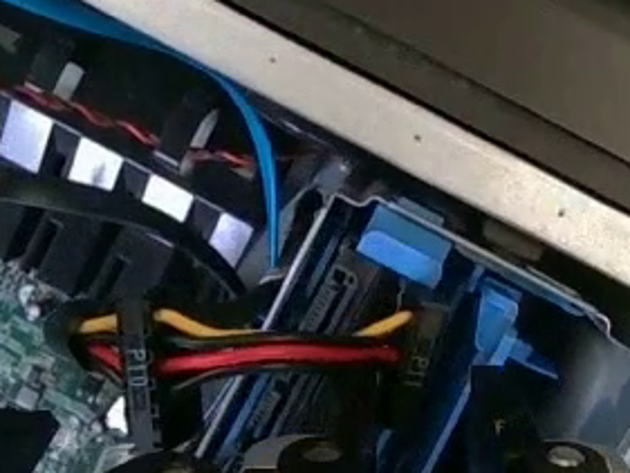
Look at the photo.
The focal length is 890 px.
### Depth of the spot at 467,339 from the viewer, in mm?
202

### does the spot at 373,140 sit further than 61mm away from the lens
Yes.

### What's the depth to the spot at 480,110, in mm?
150

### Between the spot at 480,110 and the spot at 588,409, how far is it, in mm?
86

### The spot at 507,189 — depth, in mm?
152

